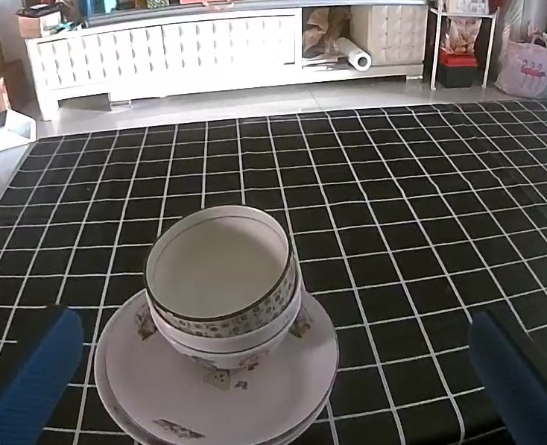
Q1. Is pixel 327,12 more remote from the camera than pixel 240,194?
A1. yep

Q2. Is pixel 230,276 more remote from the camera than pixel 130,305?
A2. nope

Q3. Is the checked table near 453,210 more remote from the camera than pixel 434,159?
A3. nope

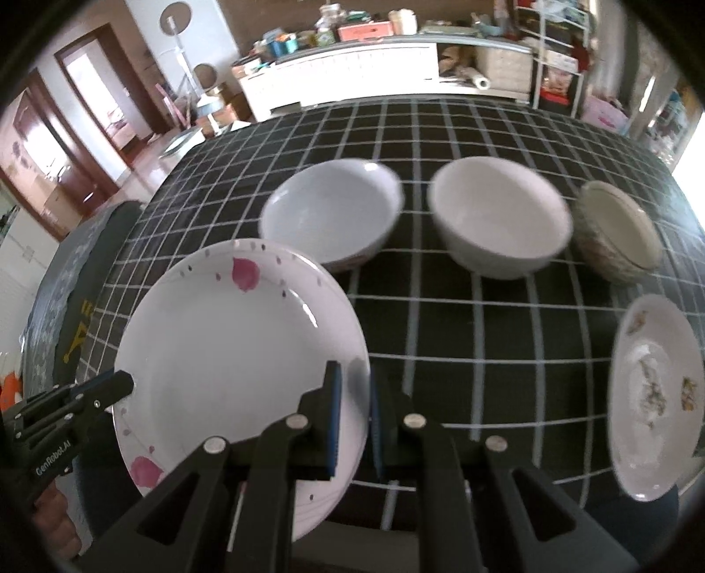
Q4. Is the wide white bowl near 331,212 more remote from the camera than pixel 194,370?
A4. yep

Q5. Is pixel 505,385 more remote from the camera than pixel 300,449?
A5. yep

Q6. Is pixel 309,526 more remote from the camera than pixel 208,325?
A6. nope

